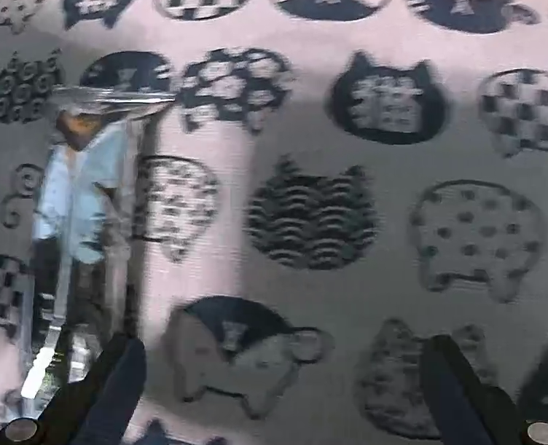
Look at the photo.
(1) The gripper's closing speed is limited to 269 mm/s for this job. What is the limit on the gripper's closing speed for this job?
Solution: The gripper's closing speed is limited to 269 mm/s.
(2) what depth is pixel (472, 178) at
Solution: 13 centimetres, roughly.
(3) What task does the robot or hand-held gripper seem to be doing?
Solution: Reaching toward items on a cloth
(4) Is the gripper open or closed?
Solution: The gripper is open, with its two fingers spread apart.
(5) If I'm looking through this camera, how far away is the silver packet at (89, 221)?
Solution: Looks like 13 centimetres.
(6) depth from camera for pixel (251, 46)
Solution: Pixel (251, 46) sits about 15 centimetres away.
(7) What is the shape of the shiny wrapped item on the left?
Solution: Long and narrow
